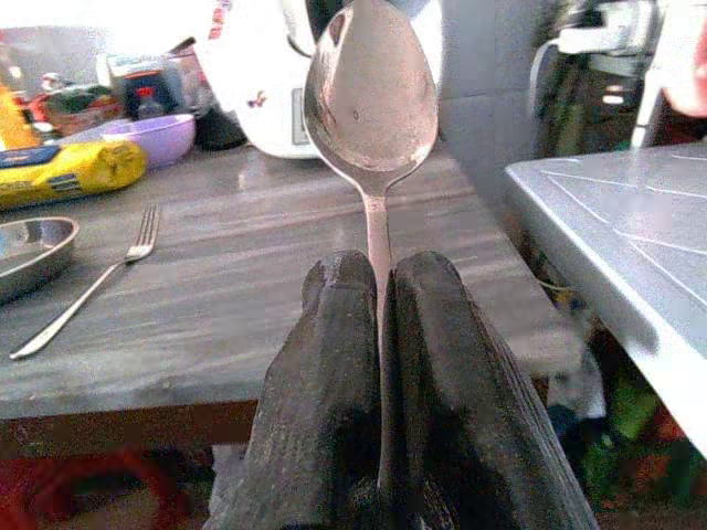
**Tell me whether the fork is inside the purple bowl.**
No, the fork is lying on the table.

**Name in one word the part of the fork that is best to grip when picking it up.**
Handle

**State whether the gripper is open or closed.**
The gripper is closed around the handle of a spoon.

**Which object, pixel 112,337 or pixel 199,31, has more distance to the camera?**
pixel 199,31

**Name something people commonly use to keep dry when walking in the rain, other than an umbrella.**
A raincoat

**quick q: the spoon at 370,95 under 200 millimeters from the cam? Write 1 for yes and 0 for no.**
1

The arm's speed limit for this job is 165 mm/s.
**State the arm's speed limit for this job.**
165 mm/s

